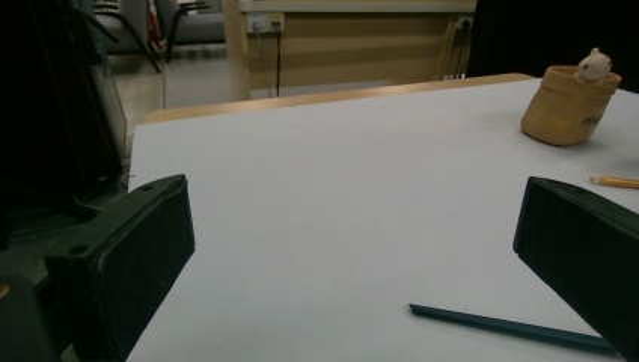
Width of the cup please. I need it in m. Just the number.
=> 0.07
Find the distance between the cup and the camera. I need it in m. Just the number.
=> 0.36
